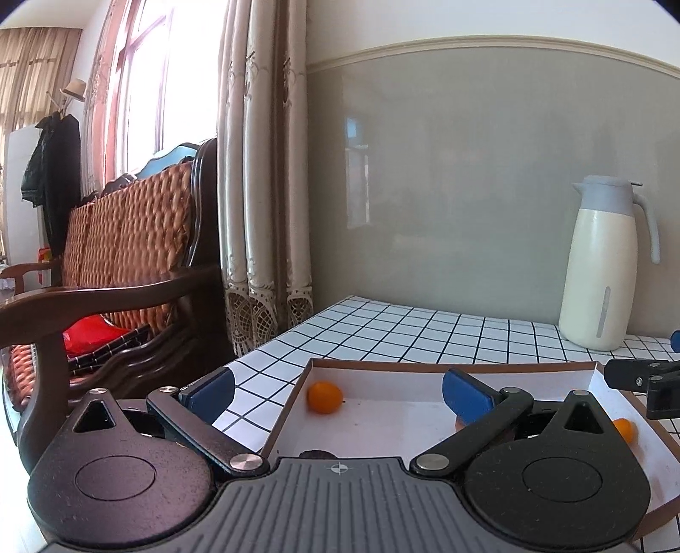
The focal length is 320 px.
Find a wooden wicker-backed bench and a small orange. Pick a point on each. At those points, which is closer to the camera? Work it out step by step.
Wooden wicker-backed bench: pixel (127, 264), depth ≈ 85.7 cm
Small orange: pixel (324, 397), depth ≈ 28.9 cm
Compare the depths: 28.9 < 85.7
Closer: small orange
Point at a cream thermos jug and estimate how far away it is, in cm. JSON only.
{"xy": [601, 272], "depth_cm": 35.3}
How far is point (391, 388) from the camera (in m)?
0.307
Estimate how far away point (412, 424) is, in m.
0.274
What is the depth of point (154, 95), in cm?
108.6
